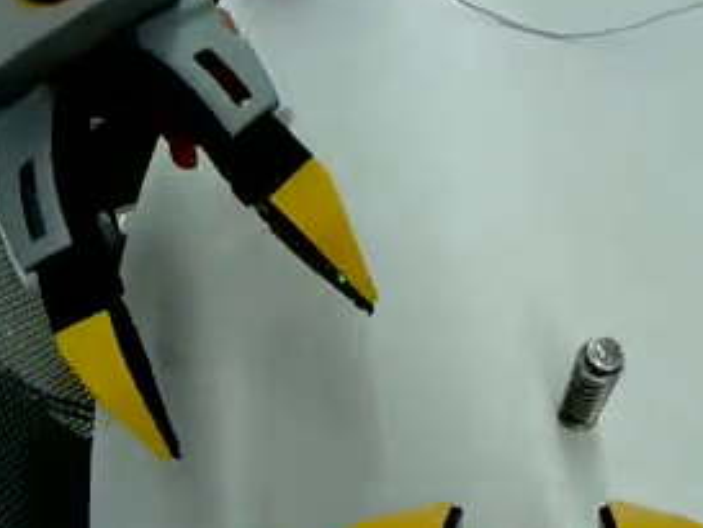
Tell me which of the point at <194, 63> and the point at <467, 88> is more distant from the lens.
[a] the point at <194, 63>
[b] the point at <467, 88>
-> b
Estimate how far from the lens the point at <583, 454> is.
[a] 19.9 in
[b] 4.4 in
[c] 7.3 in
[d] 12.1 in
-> c
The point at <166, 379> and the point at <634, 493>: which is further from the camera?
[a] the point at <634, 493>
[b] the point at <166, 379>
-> b
